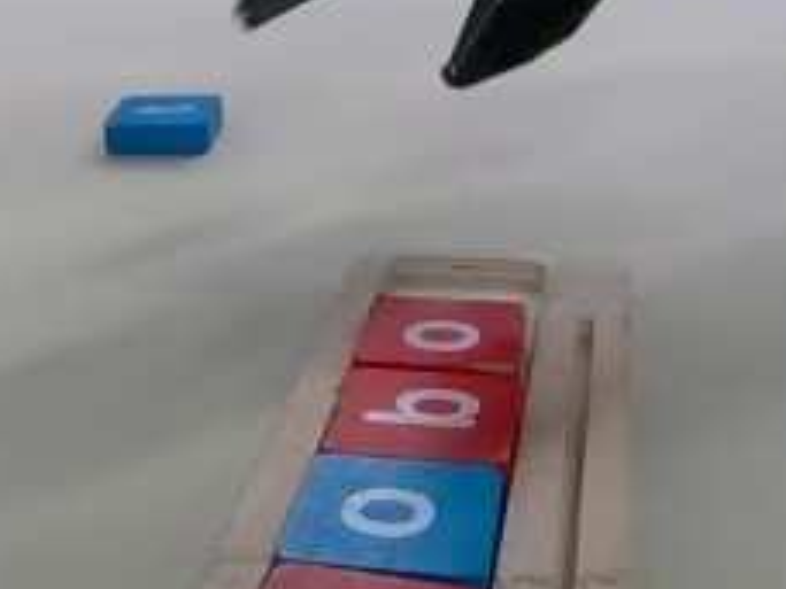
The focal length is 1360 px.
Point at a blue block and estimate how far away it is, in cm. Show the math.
Position in the image: (167, 129)
Opposite edges: (105, 127), (222, 127)
Apparent span = 222 - 105 = 117 px
Real span: about 3.5 cm
Distance = focal length * real span / apparent span = 1360 * 3.5 / 117 = 40.7 cm
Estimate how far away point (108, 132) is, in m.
0.40
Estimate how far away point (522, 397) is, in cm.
25.3
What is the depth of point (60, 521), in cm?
23.6
